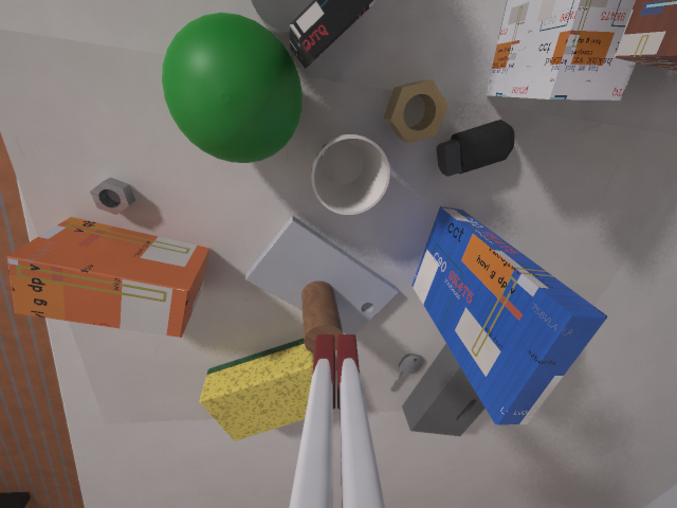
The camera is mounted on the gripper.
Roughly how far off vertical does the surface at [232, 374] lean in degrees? 0
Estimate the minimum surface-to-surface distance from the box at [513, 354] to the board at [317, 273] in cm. 1.4
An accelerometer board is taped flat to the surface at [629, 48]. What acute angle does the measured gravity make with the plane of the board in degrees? 31
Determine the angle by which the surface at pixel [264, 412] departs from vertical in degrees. 90
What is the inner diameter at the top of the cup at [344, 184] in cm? 4.4
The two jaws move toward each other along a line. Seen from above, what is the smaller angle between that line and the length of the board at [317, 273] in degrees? 40
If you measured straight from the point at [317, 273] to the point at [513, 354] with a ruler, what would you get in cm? 14.2
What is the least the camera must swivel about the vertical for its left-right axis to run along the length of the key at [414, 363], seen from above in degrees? 66
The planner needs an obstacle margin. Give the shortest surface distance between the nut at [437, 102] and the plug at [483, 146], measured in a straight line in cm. 1.0
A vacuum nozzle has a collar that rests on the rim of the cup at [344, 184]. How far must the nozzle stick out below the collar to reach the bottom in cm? 3.6
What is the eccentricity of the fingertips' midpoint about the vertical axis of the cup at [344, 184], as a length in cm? 6.5
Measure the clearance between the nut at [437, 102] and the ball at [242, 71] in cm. 5.6
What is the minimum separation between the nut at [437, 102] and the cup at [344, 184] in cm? 1.9
